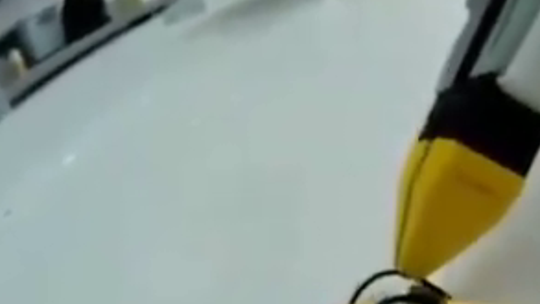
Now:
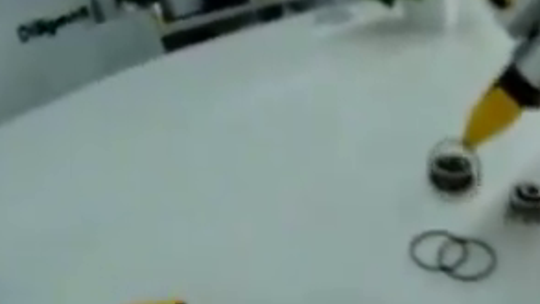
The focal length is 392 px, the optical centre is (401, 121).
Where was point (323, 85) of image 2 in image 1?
[153, 117]
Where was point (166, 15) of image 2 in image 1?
[27, 60]
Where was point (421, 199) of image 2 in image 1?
out of view
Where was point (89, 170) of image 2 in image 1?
out of view
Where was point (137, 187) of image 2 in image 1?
out of view
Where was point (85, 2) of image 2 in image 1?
out of view
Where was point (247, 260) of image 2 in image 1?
out of view
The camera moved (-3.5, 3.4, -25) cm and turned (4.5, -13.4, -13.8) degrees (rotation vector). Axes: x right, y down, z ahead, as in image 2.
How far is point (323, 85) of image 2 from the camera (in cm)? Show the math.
Same point in image 1: (153, 117)
Lens distortion: too large to triangulate
Depth ≈ 65.7 cm
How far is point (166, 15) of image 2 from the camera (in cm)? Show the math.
Same point in image 1: (27, 60)
Lens distortion: too large to triangulate
Depth ≈ 205.7 cm
